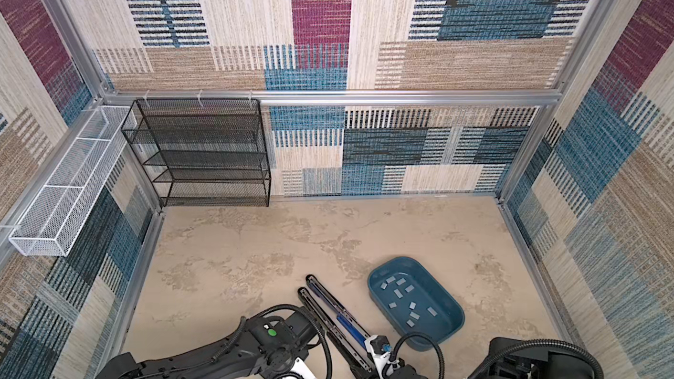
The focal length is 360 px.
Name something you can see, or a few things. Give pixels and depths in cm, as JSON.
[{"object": "white wire mesh basket", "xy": [46, 227], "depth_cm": 71.2}, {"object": "teal plastic tray", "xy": [411, 296], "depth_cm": 99.3}, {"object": "black wire mesh shelf", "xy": [196, 152], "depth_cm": 112.3}]
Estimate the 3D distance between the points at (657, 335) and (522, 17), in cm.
73.5
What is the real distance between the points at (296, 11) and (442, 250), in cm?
75.9
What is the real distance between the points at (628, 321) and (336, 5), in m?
0.936
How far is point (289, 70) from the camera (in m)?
0.926
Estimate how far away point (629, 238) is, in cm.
76.9
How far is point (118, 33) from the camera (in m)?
0.843
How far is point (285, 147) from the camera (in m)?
1.119
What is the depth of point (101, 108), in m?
0.920
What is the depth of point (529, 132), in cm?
106.6
